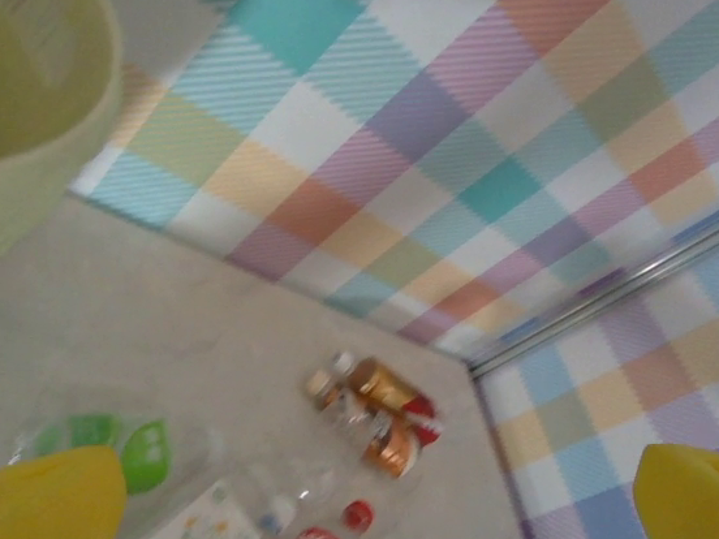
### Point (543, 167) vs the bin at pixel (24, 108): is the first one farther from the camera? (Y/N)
Y

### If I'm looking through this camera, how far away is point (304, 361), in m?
0.667 meters

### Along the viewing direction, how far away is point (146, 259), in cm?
57.0 centimeters

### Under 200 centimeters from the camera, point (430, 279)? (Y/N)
Y

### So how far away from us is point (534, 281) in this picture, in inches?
33.8 inches

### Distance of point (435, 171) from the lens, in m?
0.625 meters

